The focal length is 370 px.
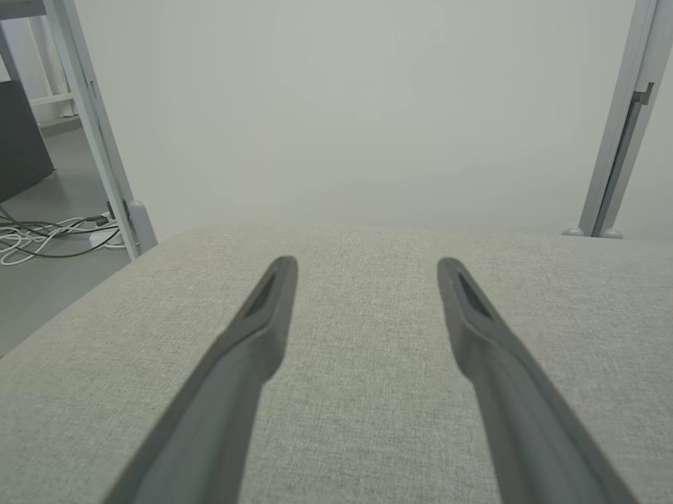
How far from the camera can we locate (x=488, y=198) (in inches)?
26.10

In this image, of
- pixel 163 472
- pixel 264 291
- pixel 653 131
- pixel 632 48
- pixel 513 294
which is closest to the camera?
pixel 163 472

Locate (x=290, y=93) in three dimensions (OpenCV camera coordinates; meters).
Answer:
(-0.082, -0.289, 0.670)

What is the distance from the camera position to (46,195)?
5.361 ft

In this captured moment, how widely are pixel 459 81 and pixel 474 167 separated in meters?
0.152

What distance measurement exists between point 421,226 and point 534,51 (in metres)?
0.362

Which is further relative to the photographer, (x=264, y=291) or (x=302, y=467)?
(x=302, y=467)

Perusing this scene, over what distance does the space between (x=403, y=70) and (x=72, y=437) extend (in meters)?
0.617

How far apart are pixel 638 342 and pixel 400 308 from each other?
6.73 inches

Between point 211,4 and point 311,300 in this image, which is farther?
point 211,4

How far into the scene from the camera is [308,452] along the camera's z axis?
0.199 metres

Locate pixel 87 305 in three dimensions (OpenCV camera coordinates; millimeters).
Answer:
(-230, 50, 362)

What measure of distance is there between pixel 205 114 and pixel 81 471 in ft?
2.194

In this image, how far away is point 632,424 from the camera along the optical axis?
0.183m

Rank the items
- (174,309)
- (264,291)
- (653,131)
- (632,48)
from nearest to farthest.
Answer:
(264,291) < (174,309) < (632,48) < (653,131)

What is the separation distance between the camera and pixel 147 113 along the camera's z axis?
774 millimetres

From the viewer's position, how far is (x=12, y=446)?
0.229 m

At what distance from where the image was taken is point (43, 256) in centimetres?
119.7

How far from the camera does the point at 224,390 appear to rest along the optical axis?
7.0 cm

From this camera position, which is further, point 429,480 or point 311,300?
point 311,300

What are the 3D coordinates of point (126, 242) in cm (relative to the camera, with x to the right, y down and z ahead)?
(-56.8, -2.5, 105.5)

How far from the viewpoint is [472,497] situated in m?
0.168

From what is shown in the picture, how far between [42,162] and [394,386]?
83.25 inches
